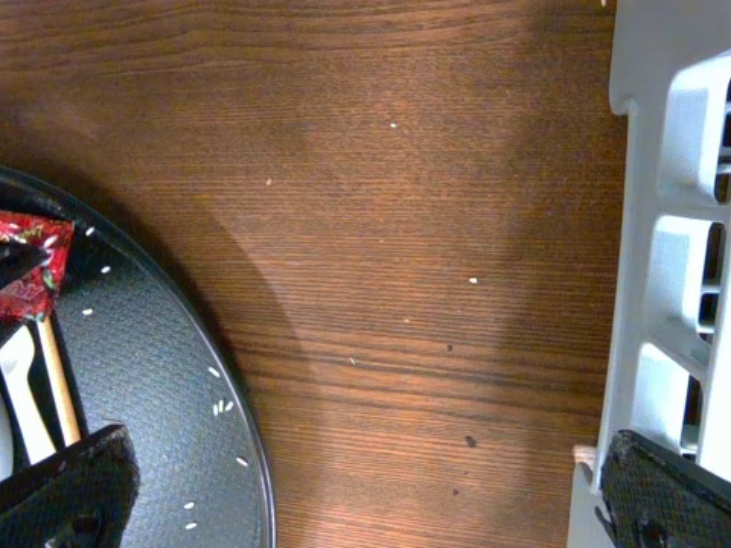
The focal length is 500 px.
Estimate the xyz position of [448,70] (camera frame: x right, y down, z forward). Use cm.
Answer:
(3.6, -8.8, 21.3)

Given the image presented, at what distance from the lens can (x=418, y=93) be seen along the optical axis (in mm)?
218

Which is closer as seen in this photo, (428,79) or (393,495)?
(428,79)

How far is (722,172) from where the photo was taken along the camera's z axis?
17.9 centimetres

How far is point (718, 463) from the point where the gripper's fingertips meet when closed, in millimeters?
90

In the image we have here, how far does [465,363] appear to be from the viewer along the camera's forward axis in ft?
0.767

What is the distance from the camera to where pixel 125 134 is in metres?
0.256

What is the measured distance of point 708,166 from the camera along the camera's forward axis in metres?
0.142

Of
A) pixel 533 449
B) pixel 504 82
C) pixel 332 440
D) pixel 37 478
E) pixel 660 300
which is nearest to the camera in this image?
pixel 37 478

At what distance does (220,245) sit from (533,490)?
0.197m

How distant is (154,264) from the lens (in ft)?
0.821

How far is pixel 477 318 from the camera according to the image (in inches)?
9.01

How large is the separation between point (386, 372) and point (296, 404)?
5.2 centimetres

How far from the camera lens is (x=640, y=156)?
16.2 centimetres

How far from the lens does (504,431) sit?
0.770 feet

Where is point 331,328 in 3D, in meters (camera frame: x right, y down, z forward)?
(-0.017, 0.027, 0.247)

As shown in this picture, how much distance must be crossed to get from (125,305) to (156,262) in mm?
37

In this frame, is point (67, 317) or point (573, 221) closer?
point (573, 221)

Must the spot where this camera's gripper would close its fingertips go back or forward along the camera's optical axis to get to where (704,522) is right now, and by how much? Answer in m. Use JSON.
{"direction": "back", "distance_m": 0.027}

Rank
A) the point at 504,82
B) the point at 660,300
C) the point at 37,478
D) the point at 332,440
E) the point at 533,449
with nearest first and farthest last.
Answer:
the point at 37,478 < the point at 660,300 < the point at 504,82 < the point at 533,449 < the point at 332,440

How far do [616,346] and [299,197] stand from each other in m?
0.151

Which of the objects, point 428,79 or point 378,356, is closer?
point 428,79

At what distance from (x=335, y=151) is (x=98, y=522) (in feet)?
0.594

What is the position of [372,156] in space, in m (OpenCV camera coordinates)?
(0.003, -0.054, 0.227)

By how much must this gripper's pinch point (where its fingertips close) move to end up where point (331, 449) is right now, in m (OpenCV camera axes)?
(-0.018, 0.057, 0.163)

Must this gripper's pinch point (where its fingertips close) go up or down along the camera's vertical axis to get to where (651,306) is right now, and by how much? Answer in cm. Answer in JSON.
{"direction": "up", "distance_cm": 2.4}

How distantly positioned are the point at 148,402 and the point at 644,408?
0.244 meters
